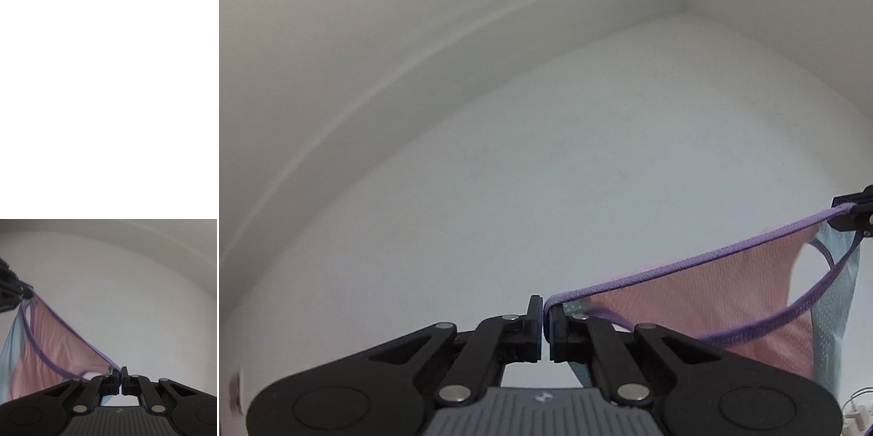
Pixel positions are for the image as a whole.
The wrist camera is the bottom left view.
Q: At what distance from the camera does pixel <110, 342> appear? Round it.
A: around 72 cm
Q: At what distance from the camera does pixel <148, 298> appear? Round it.
A: around 93 cm
Q: At what distance from the camera does pixel <175, 384> appear? Round it.
A: around 7 cm
